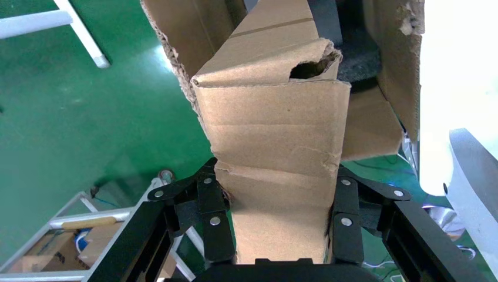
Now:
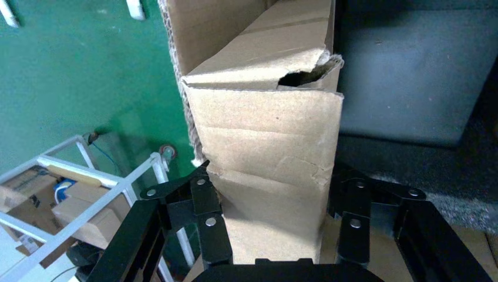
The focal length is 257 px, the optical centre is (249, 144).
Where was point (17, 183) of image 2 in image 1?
[38, 248]
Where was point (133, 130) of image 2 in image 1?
[127, 170]
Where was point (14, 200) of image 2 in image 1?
[41, 263]
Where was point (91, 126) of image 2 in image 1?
[90, 181]
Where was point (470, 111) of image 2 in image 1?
[337, 18]
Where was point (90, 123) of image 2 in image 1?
[88, 178]
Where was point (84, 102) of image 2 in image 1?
[76, 160]
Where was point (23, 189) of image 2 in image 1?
[46, 251]
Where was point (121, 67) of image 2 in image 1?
[101, 114]
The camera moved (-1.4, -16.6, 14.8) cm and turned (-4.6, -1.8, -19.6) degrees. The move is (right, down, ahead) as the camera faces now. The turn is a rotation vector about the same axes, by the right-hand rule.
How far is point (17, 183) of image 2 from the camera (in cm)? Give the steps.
In image 1: (38, 248)
Lens distortion: small
With the camera's turn undone = (38, 248) rotated by (4.6, 1.8, 19.6) degrees = (36, 152)
Disparity in y = 152 - 183 = -31 px
Pixels from centre = 152 - 144 = 8 px
Depth = (focal length · move down - pixels from centre · move ahead) / disparity = (257 · (-16.6) - 8 · 14.8) / (-31) = (-4266.2 - 118.4) / (-31) = -4384.6 / (-31) = 141.4 cm
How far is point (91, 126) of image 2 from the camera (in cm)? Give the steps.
In image 1: (90, 181)
Lens distortion: small
With the camera's turn undone = (90, 181) rotated by (4.6, 1.8, 19.6) degrees = (101, 107)
Disparity in y = 107 - 126 = -19 px
Pixels from centre = 107 - 144 = -37 px
Depth = (focal length · move down - pixels from centre · move ahead) / disparity = (257 · (-16.6) - (-37) · 14.8) / (-19) = (-4266.2 - (-547.6)) / (-19) = -3718.6 / (-19) = 195.7 cm
